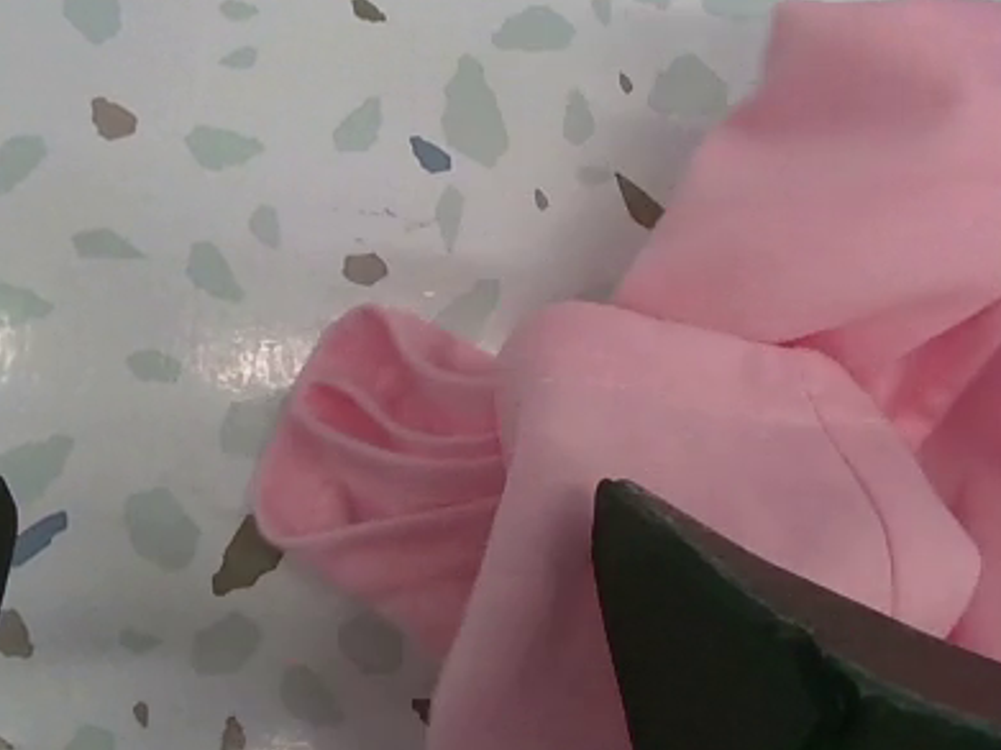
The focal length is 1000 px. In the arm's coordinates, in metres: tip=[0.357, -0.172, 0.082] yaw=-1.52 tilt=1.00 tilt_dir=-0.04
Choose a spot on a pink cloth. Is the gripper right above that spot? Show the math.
Pink cloth: pixel (876, 349)
Where the gripper would land: (265, 499)
Error right in the picture ≈ 0.104 m
Error up in the picture ≈ 0.027 m
Picture right, in the arm's axes = (cos(yaw), sin(yaw)) = (cos(-1.52), sin(-1.52)) = (0.051, -0.999)
Picture up, in the arm's axes = (-sin(yaw), cos(yaw)) = (0.999, 0.051)
Move = error right × picture right + error up × picture up = 0.104 × (0.051, -0.999) + 0.027 × (0.999, 0.051) = (0.032, -0.103) m
Goal = tip + move = (0.357, -0.172) + (0.032, -0.103) = (0.389, -0.275) m
Distance to move = √(0.032² + (-0.103)²) = 0.108 m
Lined up (within 0.02 m)? 0.108 ≥ 0.02, so no
